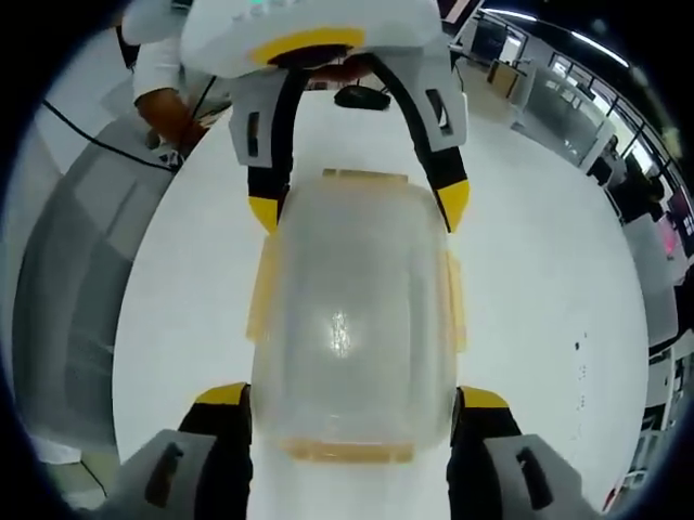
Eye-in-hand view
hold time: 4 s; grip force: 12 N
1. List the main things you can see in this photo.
Grippers, clear plastic container, table, computer mouse, chair, person, windows, ceiling lights
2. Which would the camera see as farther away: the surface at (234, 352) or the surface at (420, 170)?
The surface at (420, 170).
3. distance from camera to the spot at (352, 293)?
12.0 cm.
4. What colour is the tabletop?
The tabletop is white.
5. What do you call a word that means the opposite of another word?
A word that means the opposite of another is called an antonym.
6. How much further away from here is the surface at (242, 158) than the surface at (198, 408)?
4.7 cm.
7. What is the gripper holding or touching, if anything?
A clear plastic container
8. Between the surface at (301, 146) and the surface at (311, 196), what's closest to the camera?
The surface at (311, 196).
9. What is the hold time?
The hold time is 4 s.
